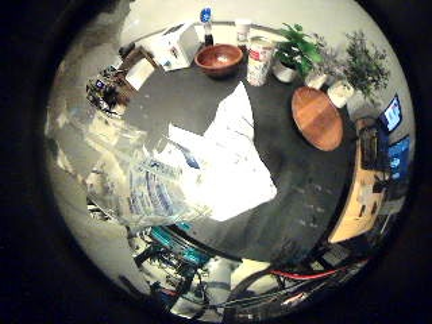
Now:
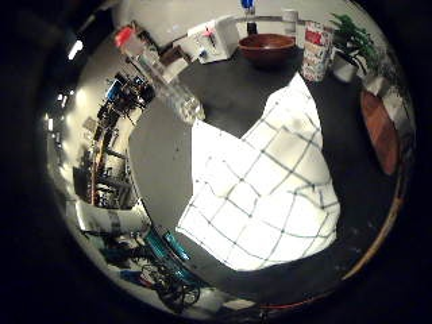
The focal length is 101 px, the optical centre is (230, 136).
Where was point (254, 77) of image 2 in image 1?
[209, 86]
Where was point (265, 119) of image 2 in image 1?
[216, 121]
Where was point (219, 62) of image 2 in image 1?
[181, 70]
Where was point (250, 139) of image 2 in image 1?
[208, 136]
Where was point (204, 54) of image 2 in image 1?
[168, 64]
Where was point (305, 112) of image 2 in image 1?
[243, 115]
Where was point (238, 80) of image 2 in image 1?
[197, 89]
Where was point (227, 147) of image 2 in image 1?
[195, 143]
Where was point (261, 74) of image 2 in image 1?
[215, 83]
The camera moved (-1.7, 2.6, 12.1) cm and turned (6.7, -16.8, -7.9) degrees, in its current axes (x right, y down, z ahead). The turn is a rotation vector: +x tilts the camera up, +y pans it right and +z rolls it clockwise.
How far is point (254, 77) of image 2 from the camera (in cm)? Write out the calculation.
Same point in image 1: (209, 86)
Lens distortion: too large to triangulate
Estimated depth ≈ 28.4 cm
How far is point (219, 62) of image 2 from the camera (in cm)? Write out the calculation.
Same point in image 1: (181, 70)
Lens distortion: too large to triangulate
Estimated depth ≈ 38.9 cm
